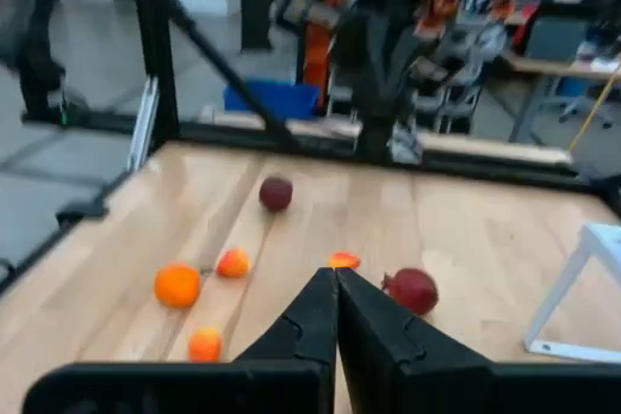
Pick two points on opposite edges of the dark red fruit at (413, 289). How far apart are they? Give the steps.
Real size ≈ 4.5 cm
Endpoints: (396, 274), (432, 306)
Apparent size = √((432 − 396)² + (306 − 274)²) = 48 px
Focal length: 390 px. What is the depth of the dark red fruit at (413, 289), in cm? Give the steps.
Distance from the camera = focal length × real size ÷ apparent size = 390 × 4.5 ÷ 48 = 36.6 cm
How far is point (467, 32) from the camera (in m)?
1.887
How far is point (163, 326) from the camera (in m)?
0.356
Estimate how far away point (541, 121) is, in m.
3.394
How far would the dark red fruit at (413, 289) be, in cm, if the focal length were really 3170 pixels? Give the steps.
Distance from the camera = focal length × real size ÷ apparent size = 3170 × 4.5 ÷ 48 = 297.2 cm
